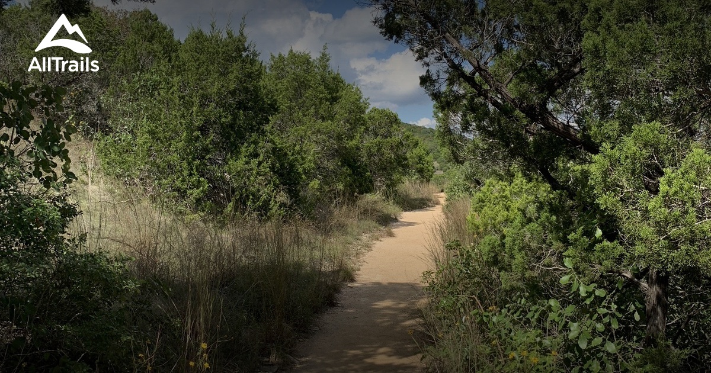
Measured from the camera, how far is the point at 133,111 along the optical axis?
1101cm

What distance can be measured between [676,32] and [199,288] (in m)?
3.90

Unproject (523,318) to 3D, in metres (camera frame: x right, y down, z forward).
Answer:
(1.55, 1.22, 4.64)

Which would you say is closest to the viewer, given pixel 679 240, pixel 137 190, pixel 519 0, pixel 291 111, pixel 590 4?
pixel 679 240

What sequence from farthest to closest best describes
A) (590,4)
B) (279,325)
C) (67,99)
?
(67,99) > (279,325) > (590,4)

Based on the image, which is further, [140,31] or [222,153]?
[140,31]

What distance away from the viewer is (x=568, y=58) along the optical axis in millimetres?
4359

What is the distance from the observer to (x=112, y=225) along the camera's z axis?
7.22 m

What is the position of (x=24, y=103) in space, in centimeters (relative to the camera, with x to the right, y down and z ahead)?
(-188, -47, 285)

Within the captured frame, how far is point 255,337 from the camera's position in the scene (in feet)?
16.1

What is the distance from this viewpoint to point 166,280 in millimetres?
4715

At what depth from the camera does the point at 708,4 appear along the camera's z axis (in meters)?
3.29

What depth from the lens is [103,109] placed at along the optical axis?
14.4 m

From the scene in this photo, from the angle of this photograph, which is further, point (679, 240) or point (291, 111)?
point (291, 111)

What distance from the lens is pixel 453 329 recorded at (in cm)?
472

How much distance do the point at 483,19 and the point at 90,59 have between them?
14.2m

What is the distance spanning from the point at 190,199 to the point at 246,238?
2.60 m

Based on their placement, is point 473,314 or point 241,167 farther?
point 241,167

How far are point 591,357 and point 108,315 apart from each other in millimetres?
3424

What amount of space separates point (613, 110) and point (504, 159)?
1257 mm

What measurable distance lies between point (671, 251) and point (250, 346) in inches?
141

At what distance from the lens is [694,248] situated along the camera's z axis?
2.89 metres

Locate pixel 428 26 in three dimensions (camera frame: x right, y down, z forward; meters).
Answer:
(0.68, -1.51, 4.73)
